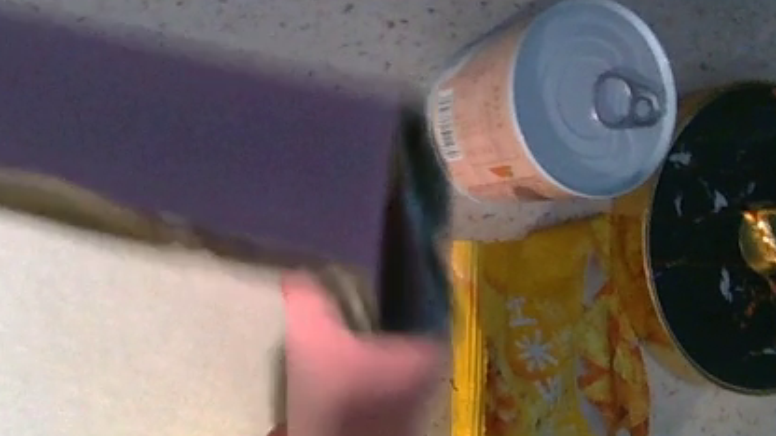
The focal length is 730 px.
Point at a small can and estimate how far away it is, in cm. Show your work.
Position in the image: (556, 109)
Edges: (517, 22), (591, 197)
Apparent size = √((591 - 517)² + (197 - 22)²) = 190 px
Real size ≈ 7.1 cm
Distance = focal length × real size / apparent size = 730 × 7.1 / 190 = 27.3 cm
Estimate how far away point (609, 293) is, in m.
0.329
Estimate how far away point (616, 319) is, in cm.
33.1
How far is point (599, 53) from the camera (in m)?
0.272
